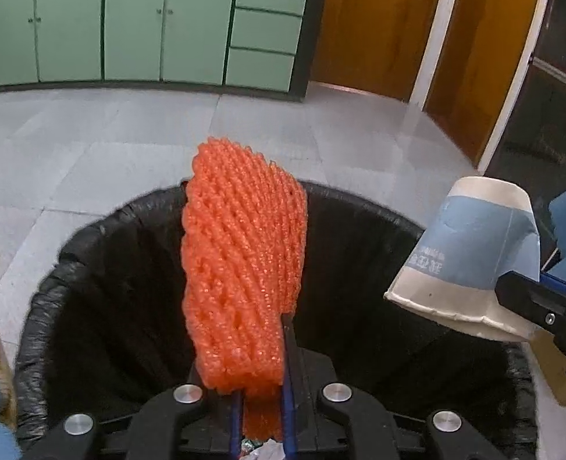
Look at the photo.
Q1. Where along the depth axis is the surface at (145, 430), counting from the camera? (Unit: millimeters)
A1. 62 millimeters

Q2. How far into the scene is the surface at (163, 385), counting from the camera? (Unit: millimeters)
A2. 290 millimeters

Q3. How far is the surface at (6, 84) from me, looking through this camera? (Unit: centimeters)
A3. 161.8 centimeters

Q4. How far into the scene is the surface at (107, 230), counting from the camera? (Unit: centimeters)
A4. 22.0 centimeters

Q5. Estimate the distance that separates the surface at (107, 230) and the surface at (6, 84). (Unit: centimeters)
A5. 233.8 centimeters

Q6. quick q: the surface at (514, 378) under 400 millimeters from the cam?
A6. yep

